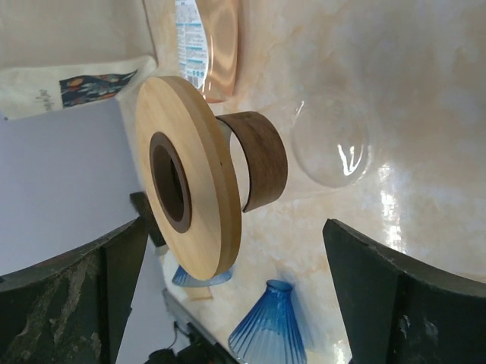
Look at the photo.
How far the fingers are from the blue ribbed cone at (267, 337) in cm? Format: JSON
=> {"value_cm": 24.7}
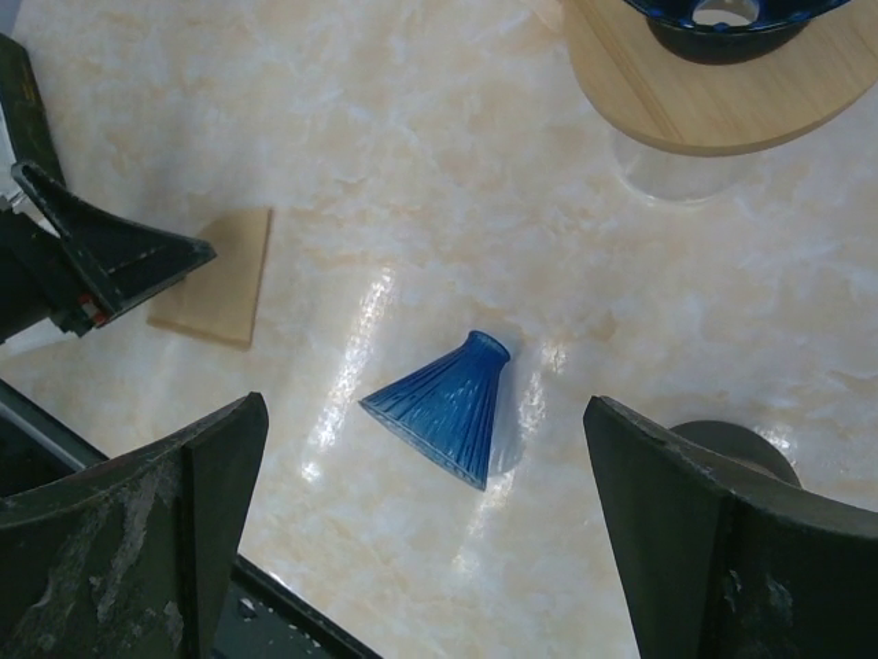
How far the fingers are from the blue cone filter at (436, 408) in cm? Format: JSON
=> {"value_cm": 18.3}
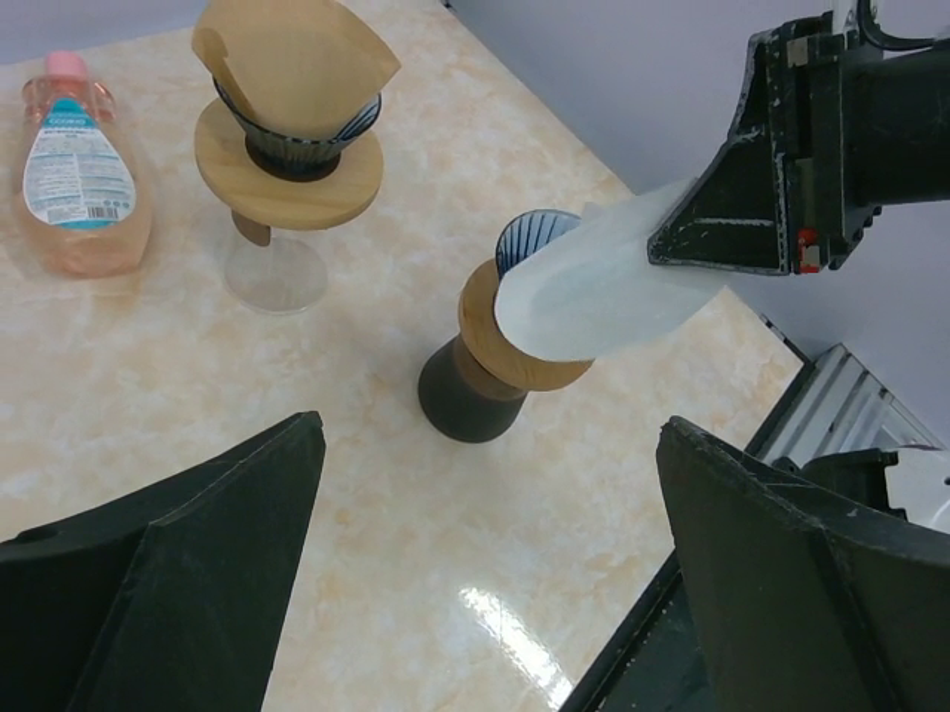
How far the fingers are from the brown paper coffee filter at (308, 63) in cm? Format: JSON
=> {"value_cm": 26.8}
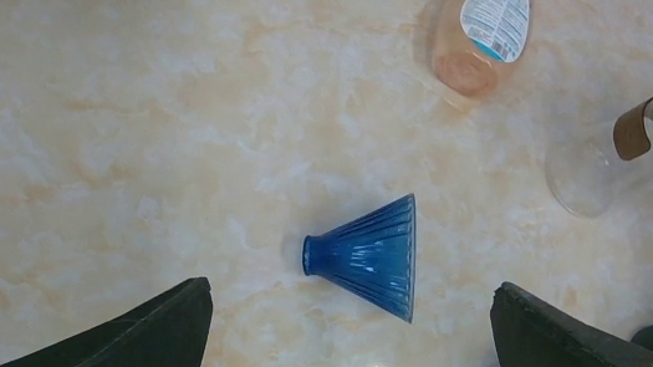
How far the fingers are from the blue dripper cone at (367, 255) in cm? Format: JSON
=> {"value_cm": 19.3}
